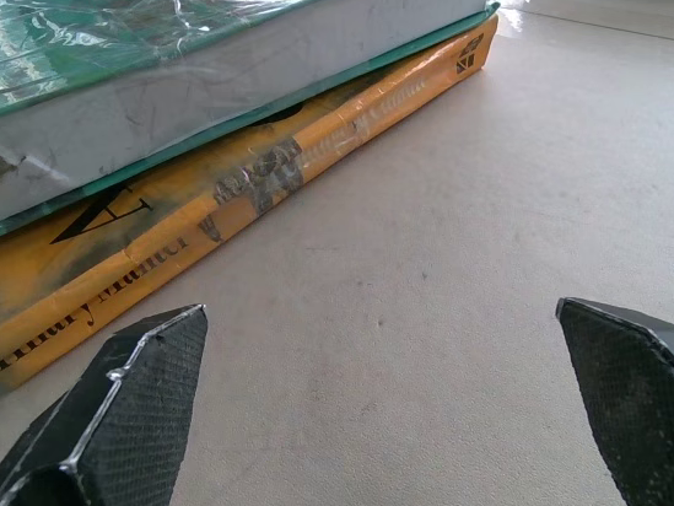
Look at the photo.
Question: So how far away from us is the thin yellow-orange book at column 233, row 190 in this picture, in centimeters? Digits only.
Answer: 18.7

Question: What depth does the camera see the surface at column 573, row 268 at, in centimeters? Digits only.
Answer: 17.3

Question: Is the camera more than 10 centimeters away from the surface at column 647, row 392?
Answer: No

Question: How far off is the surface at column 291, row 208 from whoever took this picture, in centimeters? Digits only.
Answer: 20.8

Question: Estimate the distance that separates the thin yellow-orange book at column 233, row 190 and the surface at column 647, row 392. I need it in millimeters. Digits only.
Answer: 150

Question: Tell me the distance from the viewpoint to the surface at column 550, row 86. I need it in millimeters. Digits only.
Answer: 260

